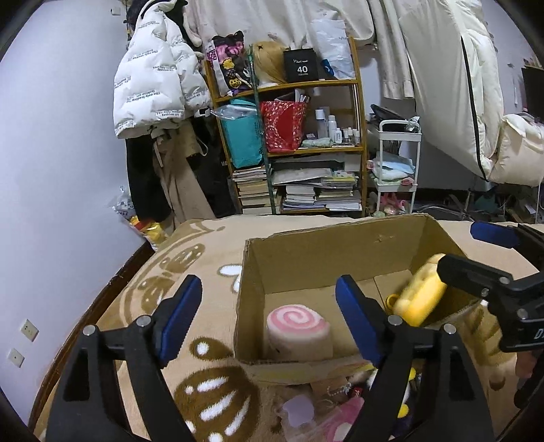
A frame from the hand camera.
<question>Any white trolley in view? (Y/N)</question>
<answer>Y.</answer>
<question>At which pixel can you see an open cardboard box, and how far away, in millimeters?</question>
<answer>(326,252), 251 millimeters</answer>
